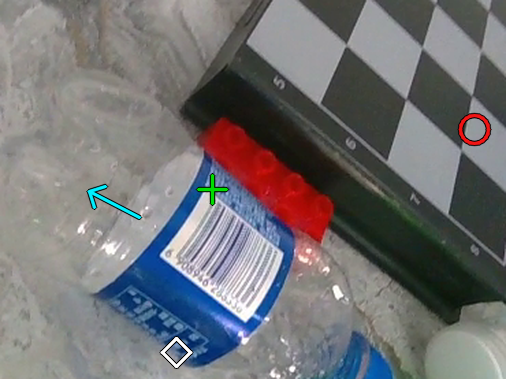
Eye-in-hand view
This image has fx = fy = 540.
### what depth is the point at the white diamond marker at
The camera is 6.6 in from the point at the white diamond marker.

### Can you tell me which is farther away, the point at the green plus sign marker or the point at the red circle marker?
It would be the point at the red circle marker.

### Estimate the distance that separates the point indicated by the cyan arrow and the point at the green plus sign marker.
Roughly 1.4 in.

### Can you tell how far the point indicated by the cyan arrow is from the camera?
Roughly 5.5 in.

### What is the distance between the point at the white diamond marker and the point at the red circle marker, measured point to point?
~7.5 in

